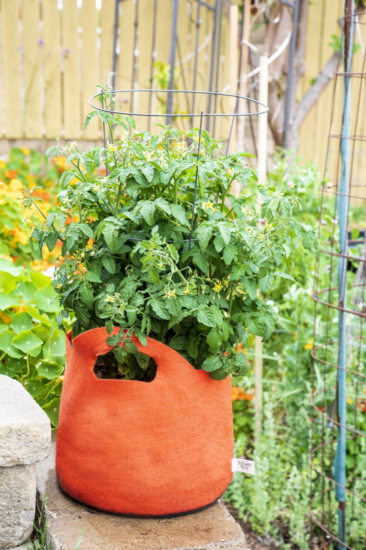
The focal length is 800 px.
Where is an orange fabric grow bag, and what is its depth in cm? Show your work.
Pixel: (143, 433)
Opposite edges: (61, 397), (230, 473)
Apparent size = √((230 - 61)² + (473 - 397)²) = 185 px
True size ≈ 31.7 cm
Depth = focal length · true size / apparent size = 800 · 31.7 / 185 = 137.1 cm
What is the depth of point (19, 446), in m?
1.298
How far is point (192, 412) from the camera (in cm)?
136.2
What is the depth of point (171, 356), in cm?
134.3
